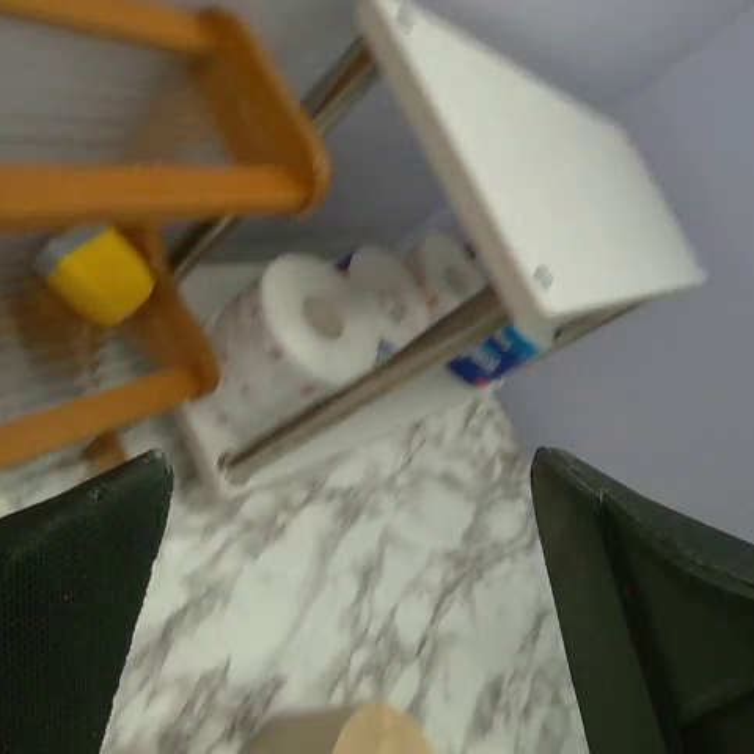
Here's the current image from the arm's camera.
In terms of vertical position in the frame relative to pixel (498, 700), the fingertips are further up.
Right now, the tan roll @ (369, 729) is 33 centimeters from the gripper tips.
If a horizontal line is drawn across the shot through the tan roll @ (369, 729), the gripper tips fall above it.
